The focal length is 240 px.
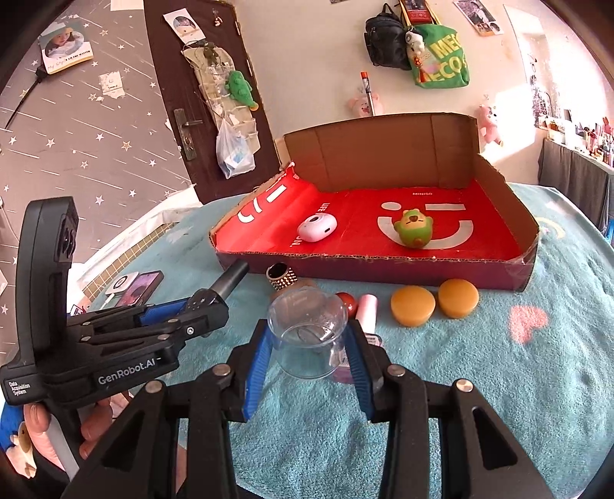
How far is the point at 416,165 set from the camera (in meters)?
0.357

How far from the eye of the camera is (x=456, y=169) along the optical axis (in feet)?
1.068

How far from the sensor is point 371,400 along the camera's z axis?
6.6 cm

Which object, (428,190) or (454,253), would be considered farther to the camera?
(428,190)

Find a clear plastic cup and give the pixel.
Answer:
(307,329)

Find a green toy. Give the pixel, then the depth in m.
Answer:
(415, 230), 0.233 m

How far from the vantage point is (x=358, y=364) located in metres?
0.086

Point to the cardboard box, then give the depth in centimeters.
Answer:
(383,264), 19.6 centimeters

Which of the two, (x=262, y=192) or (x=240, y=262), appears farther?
(x=262, y=192)

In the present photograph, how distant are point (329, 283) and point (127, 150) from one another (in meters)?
0.821

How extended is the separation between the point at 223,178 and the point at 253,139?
0.350 meters

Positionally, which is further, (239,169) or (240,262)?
(239,169)

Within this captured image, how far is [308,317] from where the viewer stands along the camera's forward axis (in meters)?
0.113

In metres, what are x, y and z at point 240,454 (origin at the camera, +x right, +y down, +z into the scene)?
(-0.048, 0.132, 0.121)

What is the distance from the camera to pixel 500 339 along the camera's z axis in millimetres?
135

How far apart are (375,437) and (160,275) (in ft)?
1.298

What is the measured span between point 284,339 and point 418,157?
38.9cm

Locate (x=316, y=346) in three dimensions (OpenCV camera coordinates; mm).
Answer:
(4, 35, 100)

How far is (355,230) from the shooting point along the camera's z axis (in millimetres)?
312

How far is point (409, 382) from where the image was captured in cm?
6.8
